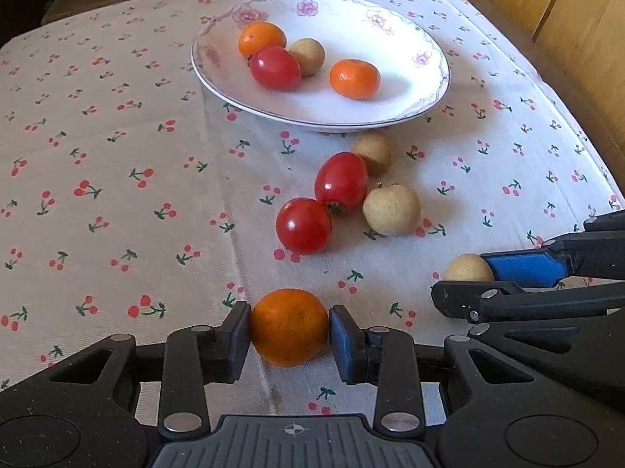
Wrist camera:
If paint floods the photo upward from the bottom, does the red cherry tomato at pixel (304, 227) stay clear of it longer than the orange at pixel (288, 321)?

yes

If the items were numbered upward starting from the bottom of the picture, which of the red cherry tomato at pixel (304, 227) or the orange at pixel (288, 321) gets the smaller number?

the orange

